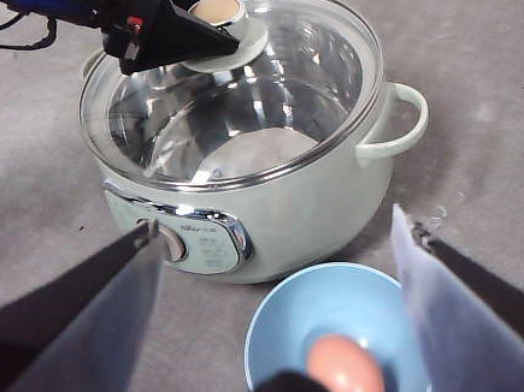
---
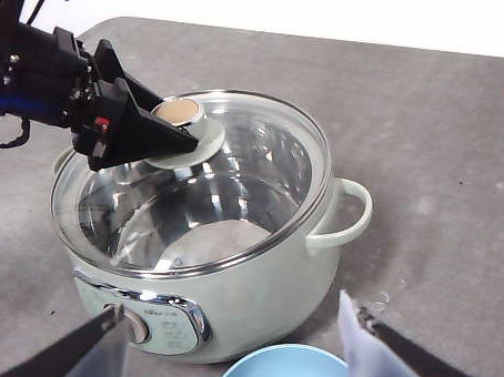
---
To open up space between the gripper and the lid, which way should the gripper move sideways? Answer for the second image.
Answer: right
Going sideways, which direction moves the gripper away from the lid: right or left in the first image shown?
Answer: right
